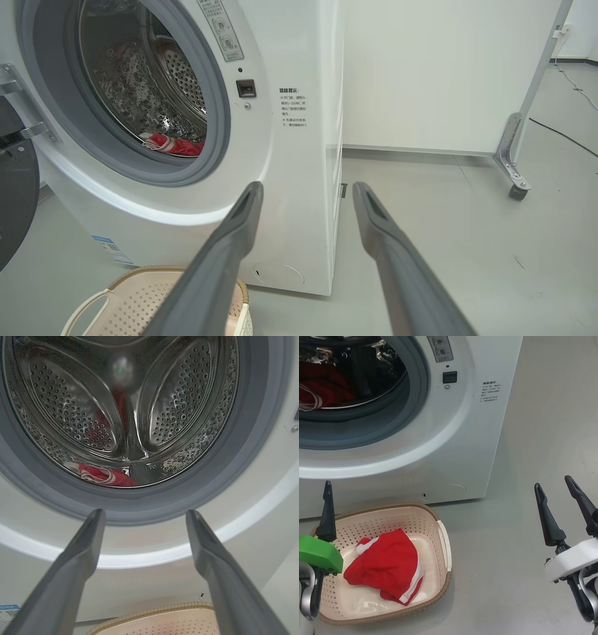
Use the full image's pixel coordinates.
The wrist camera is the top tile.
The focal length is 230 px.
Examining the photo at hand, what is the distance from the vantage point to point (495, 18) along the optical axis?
572 millimetres

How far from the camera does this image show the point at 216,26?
0.235 m

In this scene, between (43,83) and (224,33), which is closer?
(224,33)

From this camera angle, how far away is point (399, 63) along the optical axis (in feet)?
2.283

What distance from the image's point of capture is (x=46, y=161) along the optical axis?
39.5cm

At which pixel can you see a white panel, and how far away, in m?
(443, 70), 0.676 m

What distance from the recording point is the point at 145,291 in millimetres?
451

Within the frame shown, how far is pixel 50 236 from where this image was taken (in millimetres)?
711

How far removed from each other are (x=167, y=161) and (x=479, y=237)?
2.548ft

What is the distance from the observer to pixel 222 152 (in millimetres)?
330

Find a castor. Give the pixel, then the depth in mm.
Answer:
(516,191), 687 mm

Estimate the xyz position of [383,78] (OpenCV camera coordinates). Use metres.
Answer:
(0.272, -0.284, 0.732)

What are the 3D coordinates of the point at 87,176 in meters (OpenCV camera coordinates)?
(-0.396, 0.018, 0.420)

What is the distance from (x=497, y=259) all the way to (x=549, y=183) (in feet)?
1.492

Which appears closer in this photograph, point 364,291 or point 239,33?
point 239,33

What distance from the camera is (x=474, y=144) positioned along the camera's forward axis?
79.2 cm

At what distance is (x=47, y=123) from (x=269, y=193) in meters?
0.389

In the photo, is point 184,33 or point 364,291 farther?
point 364,291

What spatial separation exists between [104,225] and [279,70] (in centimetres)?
52.1
